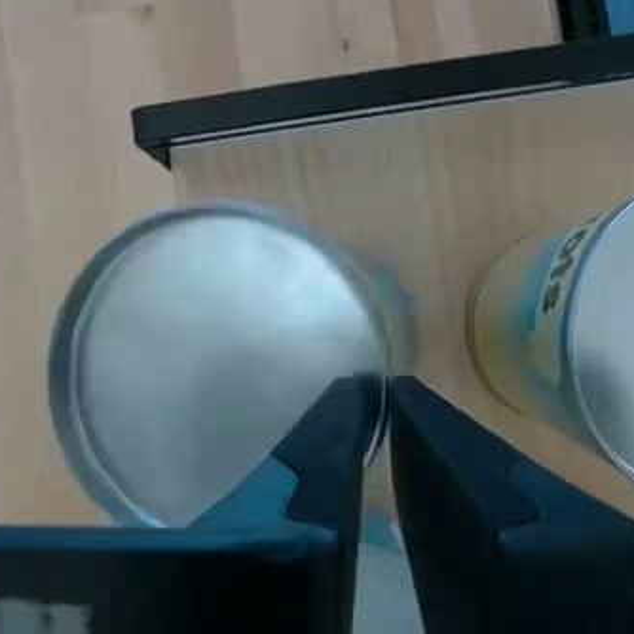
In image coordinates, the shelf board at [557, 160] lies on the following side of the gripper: right.
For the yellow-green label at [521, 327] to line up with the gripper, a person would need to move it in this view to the left.
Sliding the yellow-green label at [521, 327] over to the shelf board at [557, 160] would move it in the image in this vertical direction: up.
